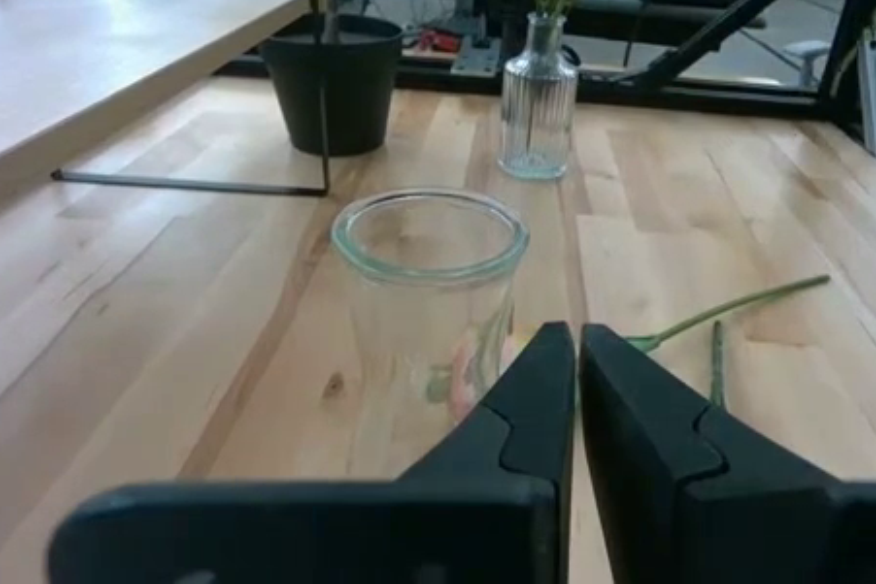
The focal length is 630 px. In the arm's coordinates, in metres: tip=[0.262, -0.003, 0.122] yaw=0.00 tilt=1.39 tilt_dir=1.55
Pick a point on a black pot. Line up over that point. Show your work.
Black pot: pixel (336, 80)
Where the gripper would land: below the picture
Gap right in the picture: about -0.147 m
Gap up in the picture: about 0.403 m
Picture right, in the arm's axes = (cos(yaw), sin(yaw)) = (cos(0.00), sin(0.00)) = (1.000, 0.000)
Picture up, in the arm's axes = (-sin(yaw), cos(yaw)) = (0.000, 1.000)
Move = gap right * picture right + gap up * picture up = -0.147 * (1.000, 0.000) + 0.403 * (0.000, 1.000) = (-0.147, 0.403) m
Target = tip + move = (0.262, -0.003) + (-0.147, 0.403) = (0.115, 0.400) m
Distance to move = sqrt((-0.147)^2 + 0.403^2) = 0.429 m
Lined up to begin with (within 0.02 m)? 0.429 >= 0.02, so no
